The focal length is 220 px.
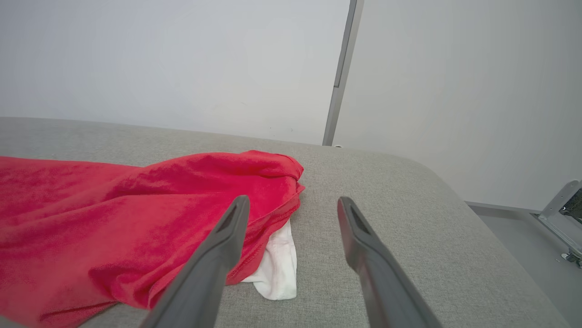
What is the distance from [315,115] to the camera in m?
0.660

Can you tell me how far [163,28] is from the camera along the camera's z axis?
554mm

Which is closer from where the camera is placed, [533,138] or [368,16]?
[368,16]

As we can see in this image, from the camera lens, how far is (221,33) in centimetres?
55.7

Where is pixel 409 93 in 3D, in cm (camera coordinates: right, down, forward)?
(35.8, -21.0, 66.2)

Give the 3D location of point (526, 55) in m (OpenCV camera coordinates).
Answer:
(0.648, -0.297, 0.577)

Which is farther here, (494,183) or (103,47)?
(494,183)

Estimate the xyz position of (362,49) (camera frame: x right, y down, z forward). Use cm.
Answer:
(19.8, -30.9, 60.4)

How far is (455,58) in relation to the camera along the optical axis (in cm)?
60.0

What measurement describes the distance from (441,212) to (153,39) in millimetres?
737

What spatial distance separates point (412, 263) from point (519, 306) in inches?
4.45

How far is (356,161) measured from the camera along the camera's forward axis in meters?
0.430

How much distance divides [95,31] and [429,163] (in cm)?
107.3

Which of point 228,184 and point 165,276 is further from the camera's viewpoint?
point 228,184

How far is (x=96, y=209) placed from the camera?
19.7 cm

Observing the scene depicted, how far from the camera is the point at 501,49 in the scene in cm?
57.7

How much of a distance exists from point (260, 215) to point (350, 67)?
1.811 ft

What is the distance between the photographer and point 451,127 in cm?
70.5

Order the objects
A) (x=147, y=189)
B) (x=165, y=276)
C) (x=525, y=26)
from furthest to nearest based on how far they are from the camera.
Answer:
(x=525, y=26) > (x=147, y=189) > (x=165, y=276)

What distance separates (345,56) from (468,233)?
48.8 cm

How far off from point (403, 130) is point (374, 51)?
269 millimetres

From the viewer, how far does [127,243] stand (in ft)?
0.559

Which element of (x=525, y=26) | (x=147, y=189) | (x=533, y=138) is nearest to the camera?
(x=147, y=189)
